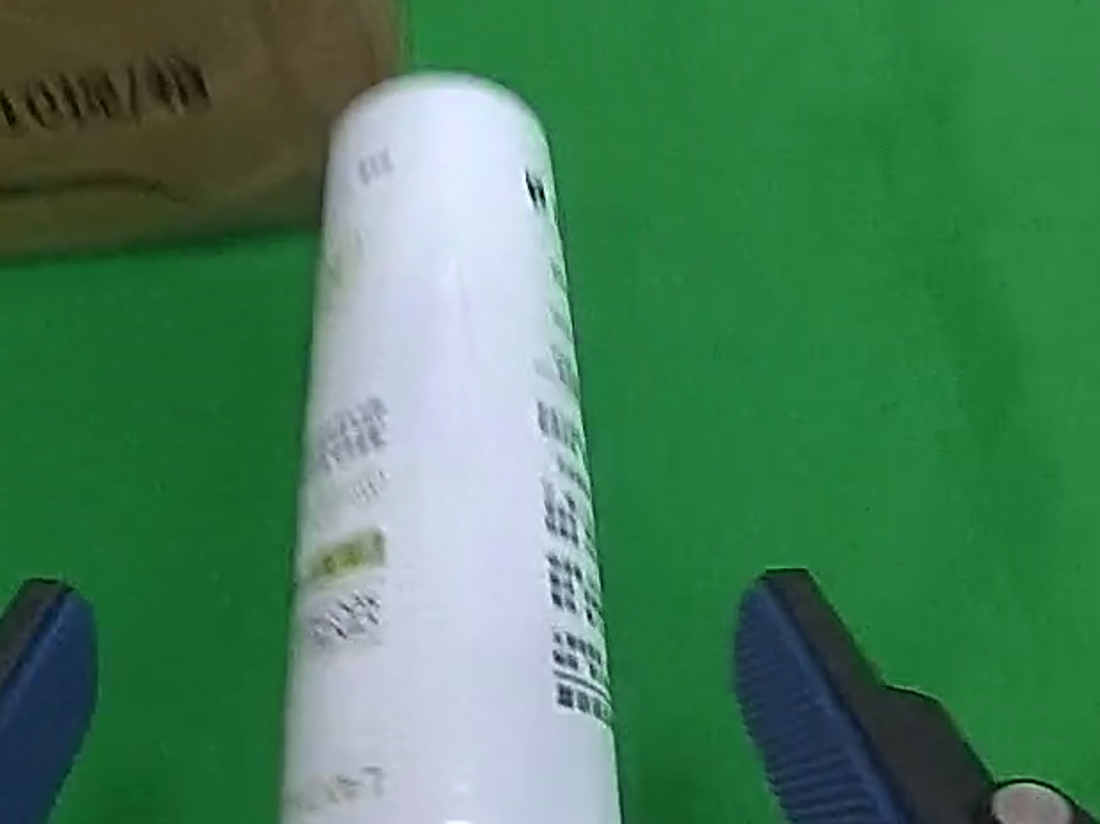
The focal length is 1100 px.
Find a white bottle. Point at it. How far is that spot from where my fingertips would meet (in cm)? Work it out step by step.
Where the fingertips would meet: pixel (420, 601), depth ~ 12.9 cm
White bottle: pixel (445, 744), depth ~ 12.2 cm
Forward = object depth - fingertip depth = 12.2 - 12.9 = -0.7 cm
Right of the fingertips ~ 0.3 cm
Down from the fingertips ~ 1.6 cm
Distance = sqrt(forward**2 + right**2 + down**2) = sqrt((-0.7)**2 + 0.3**2 + 1.6**2) = 1.8 cm
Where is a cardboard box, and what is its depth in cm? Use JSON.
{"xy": [148, 87], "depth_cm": 21.0}
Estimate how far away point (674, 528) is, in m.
0.182
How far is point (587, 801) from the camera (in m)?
0.123
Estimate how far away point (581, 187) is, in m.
0.240
